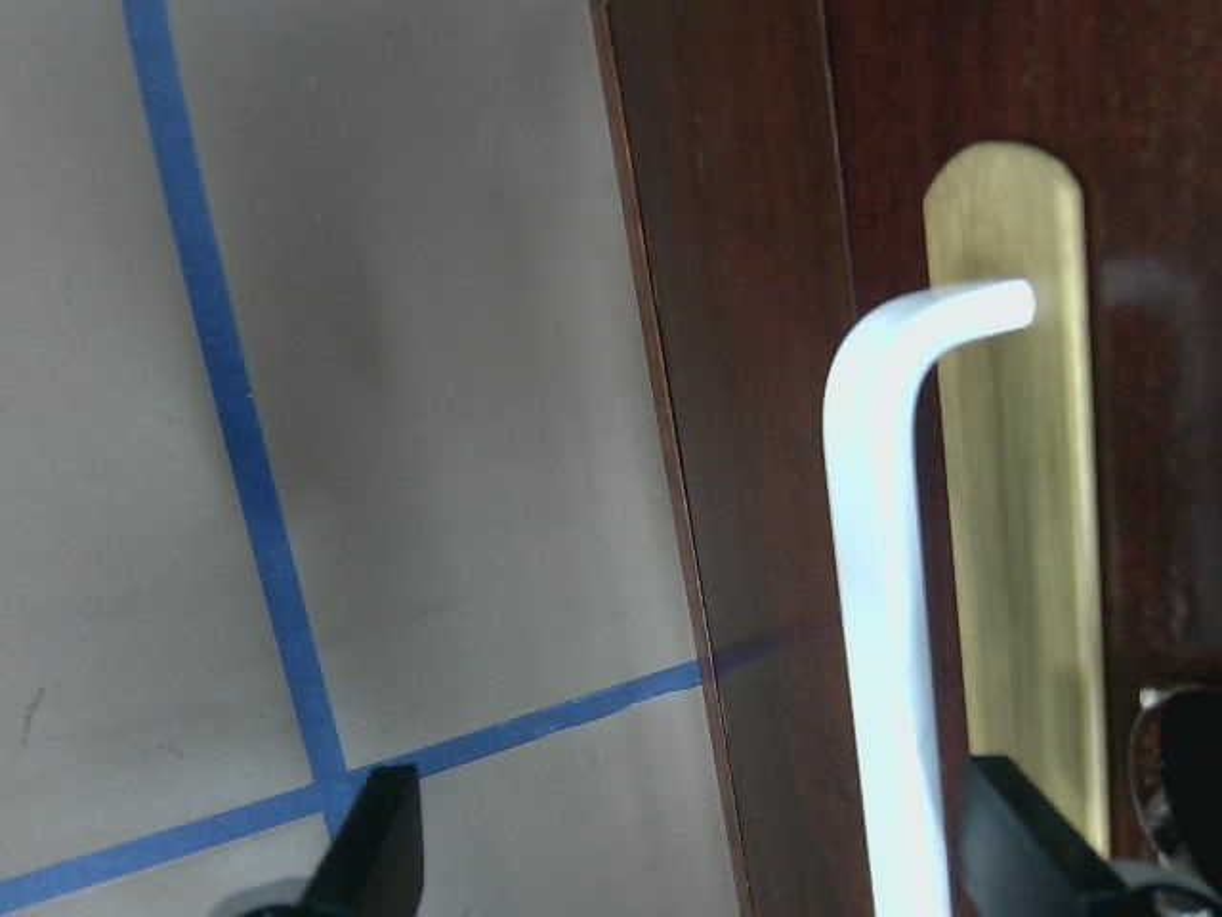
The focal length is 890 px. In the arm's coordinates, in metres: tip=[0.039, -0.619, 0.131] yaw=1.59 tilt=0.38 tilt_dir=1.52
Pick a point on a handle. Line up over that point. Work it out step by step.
Handle: pixel (884, 358)
Going straight down, the gripper lands at: (504, 589)
Gap right in the image: about 0.017 m
Gap up in the image: about 0.076 m
Image right, in the arm's axes = (cos(yaw), sin(yaw)) = (cos(1.59), sin(1.59)) = (-0.019, 1.000)
Image up, in the arm's axes = (-sin(yaw), cos(yaw)) = (-1.000, -0.019)
Move = gap right * image right + gap up * image up = 0.017 * (-0.019, 1.000) + 0.076 * (-1.000, -0.019) = (-0.076, 0.016) m
Target = tip + move = (0.039, -0.619) + (-0.076, 0.016) = (-0.037, -0.603) m
Length of the move = sqrt((-0.076)^2 + 0.016^2) = 0.078 m
Lined up before the move (within 0.02 m)? 0.078 >= 0.02, so no
